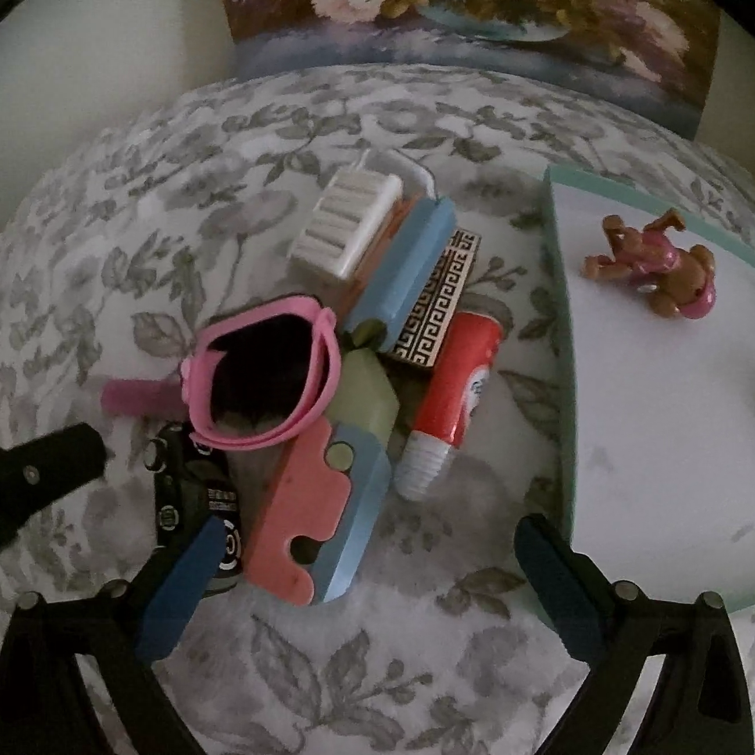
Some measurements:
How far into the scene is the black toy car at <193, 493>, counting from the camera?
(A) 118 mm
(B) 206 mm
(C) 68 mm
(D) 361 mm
A
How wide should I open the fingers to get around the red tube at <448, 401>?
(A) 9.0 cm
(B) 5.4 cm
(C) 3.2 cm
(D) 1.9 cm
D
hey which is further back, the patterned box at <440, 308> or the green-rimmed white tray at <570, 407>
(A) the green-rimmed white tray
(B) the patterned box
B
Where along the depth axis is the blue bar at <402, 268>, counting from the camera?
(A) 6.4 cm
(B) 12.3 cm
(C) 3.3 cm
B
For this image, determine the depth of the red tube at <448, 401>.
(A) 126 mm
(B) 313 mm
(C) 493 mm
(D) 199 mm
A
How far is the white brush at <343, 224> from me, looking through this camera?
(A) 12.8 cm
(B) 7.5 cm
A
